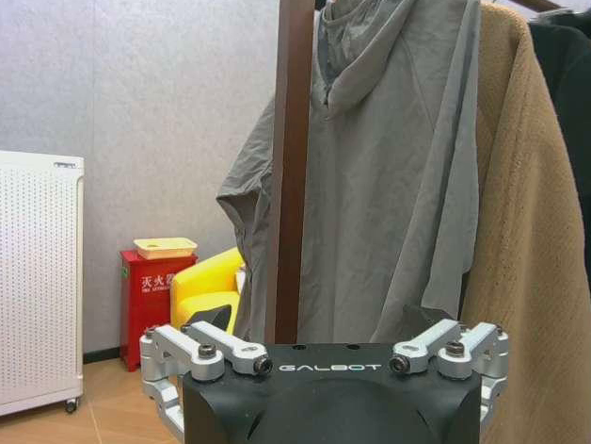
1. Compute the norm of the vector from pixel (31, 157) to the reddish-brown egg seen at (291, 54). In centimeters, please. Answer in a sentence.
I can't spot any reddish-brown egg.
2. Distance of the grey hoodie seen at (391, 165) from the lens? In centimeters, please. Answer in a sentence.
The grey hoodie seen at (391, 165) is at a depth of 44.1 centimeters.
3. Is pixel (312, 335) less than 25 centimeters from the camera?
no
